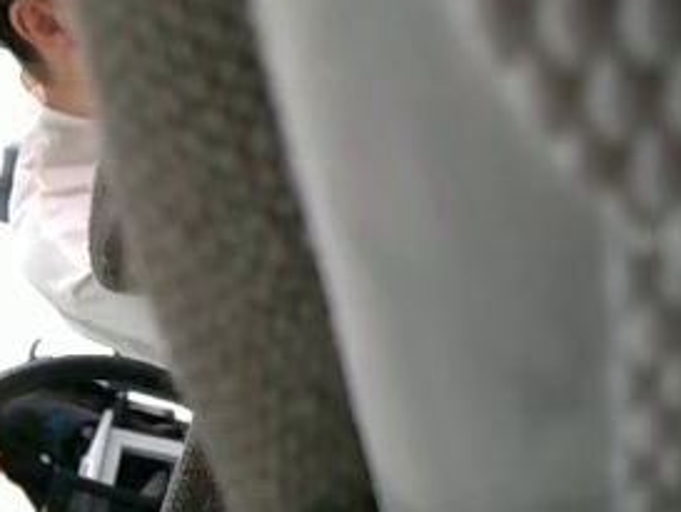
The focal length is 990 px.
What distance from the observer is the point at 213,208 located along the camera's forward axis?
0.230 ft

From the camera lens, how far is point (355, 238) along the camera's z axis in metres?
0.061

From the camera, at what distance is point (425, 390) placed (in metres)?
0.064

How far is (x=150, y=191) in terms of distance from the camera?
0.070 m

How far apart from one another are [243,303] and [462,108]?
0.025 meters

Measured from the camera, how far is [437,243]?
2.31 inches

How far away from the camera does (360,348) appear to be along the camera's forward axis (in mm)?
65

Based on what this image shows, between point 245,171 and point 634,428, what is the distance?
31 mm

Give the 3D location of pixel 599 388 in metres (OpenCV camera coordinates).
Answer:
(0.016, 0.008, 0.059)

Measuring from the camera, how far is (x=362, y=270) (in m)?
0.062

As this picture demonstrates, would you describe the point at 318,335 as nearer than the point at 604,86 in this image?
No

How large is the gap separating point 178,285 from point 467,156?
0.026 meters

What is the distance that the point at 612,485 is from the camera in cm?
6.1

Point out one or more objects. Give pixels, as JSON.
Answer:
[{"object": "person", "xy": [61, 171]}]

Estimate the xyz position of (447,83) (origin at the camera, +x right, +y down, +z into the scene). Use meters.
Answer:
(0.006, -0.010, 0.054)

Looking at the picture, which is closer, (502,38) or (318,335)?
(502,38)

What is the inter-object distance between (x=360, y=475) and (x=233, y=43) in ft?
0.107
